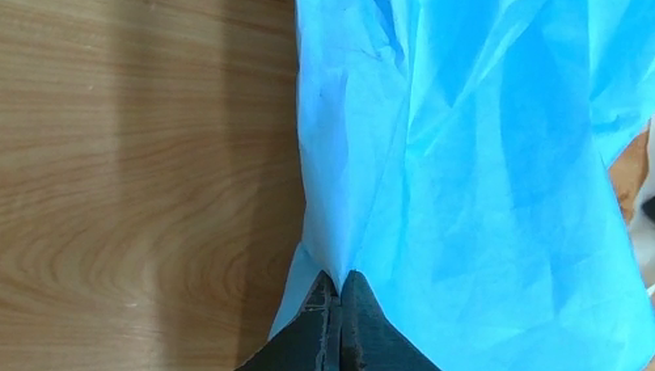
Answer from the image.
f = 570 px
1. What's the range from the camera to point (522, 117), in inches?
7.8
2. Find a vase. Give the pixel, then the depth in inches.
Not in this picture.
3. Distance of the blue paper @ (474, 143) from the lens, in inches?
7.7
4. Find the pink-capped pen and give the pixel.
Pink-capped pen not found.
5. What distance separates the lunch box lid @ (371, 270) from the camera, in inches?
Not in frame.
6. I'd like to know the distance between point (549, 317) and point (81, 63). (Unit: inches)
6.5
